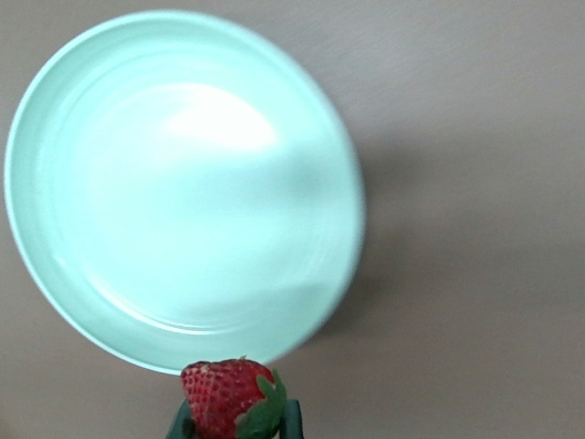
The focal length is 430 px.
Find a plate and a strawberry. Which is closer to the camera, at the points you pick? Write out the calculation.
Plate: pixel (182, 181), depth ≈ 24.5 cm
Strawberry: pixel (236, 398), depth ≈ 14.3 cm
Compare the depths: 14.3 < 24.5
Answer: strawberry
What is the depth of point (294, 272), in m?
0.251
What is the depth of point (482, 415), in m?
0.271
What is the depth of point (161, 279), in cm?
26.4
